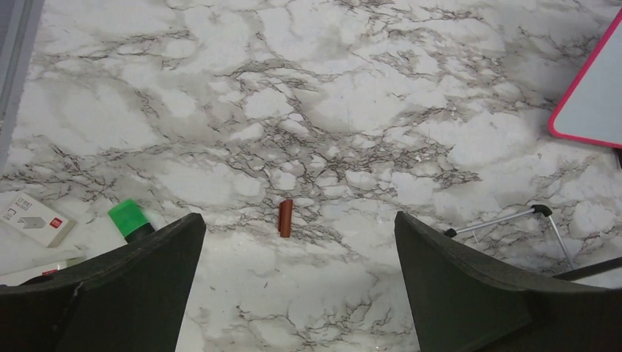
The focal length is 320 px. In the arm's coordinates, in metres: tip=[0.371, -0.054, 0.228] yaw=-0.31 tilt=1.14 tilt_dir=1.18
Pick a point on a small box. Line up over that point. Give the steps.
Small box: at (28, 216)
Going straight down, the gripper lands at: (273, 245)
Gap right in the picture: about -0.237 m
Gap up in the picture: about 0.026 m
Picture right, in the arm's axes = (cos(yaw), sin(yaw)) = (cos(-0.31), sin(-0.31)) = (0.952, -0.305)
Picture up, in the arm's axes = (-sin(yaw), cos(yaw)) = (0.305, 0.952)
Move = gap right * picture right + gap up * picture up = -0.237 * (0.952, -0.305) + 0.026 * (0.305, 0.952) = (-0.218, 0.097) m
Target = tip + move = (0.371, -0.054) + (-0.218, 0.097) = (0.153, 0.043) m
Length of the move = sqrt((-0.218)^2 + 0.097^2) = 0.239 m
Lined up before the move (within 0.02 m)? 0.239 >= 0.02, so no
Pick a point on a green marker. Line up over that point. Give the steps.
Green marker: at (128, 218)
Going straight down, the gripper lands at: (273, 245)
Gap right in the picture: about -0.147 m
Gap up in the picture: about 0.025 m
Picture right, in the arm's axes = (cos(yaw), sin(yaw)) = (cos(-0.31), sin(-0.31)) = (0.952, -0.305)
Picture up, in the arm's axes = (-sin(yaw), cos(yaw)) = (0.305, 0.952)
Move = gap right * picture right + gap up * picture up = -0.147 * (0.952, -0.305) + 0.025 * (0.305, 0.952) = (-0.132, 0.069) m
Target = tip + move = (0.371, -0.054) + (-0.132, 0.069) = (0.239, 0.015) m
Length of the move = sqrt((-0.132)^2 + 0.069^2) = 0.149 m
Lined up before the move (within 0.02 m)? 0.149 >= 0.02, so no
